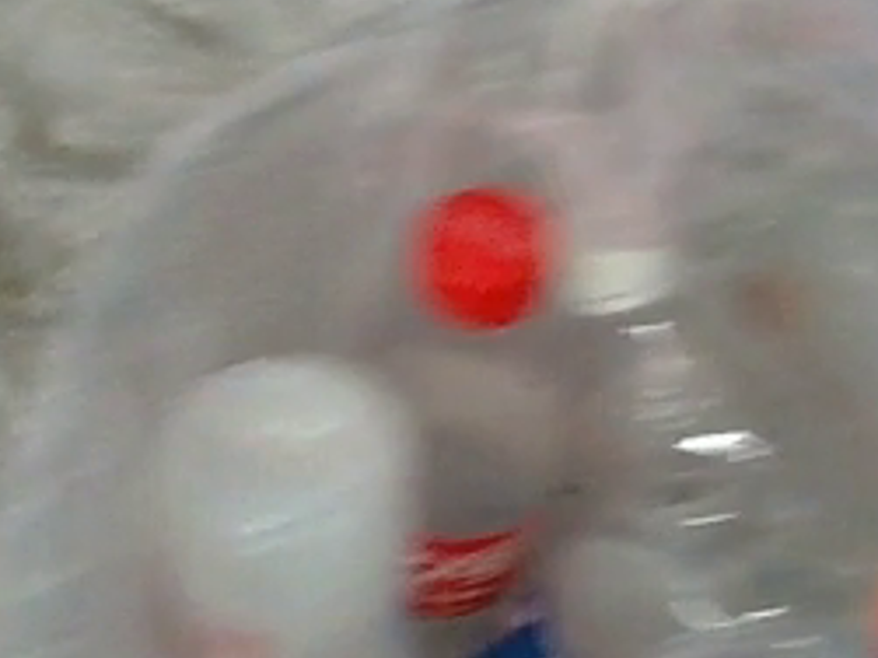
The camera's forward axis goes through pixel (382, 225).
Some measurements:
where is the bottle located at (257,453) relative to the camera? answer as x, y, z in centimeters, using x forward, y left, z up.
(27.3, 2.5, -4.5)
